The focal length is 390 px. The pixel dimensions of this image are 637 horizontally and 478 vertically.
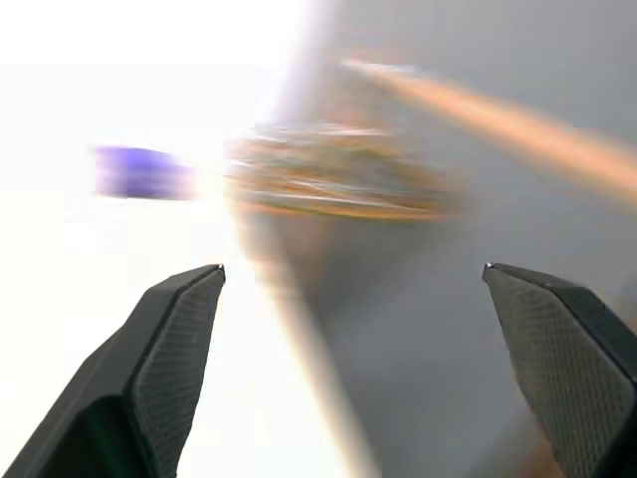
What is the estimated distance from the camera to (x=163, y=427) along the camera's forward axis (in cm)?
6.7

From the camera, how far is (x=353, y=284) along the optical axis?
81.8 centimetres

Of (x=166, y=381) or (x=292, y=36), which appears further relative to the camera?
(x=292, y=36)

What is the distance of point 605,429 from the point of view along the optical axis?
62mm

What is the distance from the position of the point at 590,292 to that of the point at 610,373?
19 mm

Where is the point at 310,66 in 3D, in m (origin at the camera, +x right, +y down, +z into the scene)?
(-0.012, -0.362, 0.815)

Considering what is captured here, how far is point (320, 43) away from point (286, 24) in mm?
81

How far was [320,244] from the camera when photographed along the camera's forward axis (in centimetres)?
79.3

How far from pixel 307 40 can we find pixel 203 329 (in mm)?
821

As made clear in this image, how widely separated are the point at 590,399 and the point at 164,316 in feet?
0.248

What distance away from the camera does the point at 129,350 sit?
6.3cm

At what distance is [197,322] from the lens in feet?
0.281

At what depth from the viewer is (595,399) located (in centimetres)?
6.4

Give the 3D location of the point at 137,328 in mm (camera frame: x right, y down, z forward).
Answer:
(-31, 16, 68)

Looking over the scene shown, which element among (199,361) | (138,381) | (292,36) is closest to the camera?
(138,381)

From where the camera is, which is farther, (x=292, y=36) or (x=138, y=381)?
(x=292, y=36)

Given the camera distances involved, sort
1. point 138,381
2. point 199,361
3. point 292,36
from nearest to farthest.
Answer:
point 138,381 → point 199,361 → point 292,36

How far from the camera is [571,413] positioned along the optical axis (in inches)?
2.76

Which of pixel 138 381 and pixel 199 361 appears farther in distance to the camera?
pixel 199 361

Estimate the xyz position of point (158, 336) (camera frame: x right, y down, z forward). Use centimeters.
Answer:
(-2.7, 1.7, 6.7)

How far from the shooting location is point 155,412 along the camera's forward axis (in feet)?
0.209

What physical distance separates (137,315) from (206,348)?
0.027m
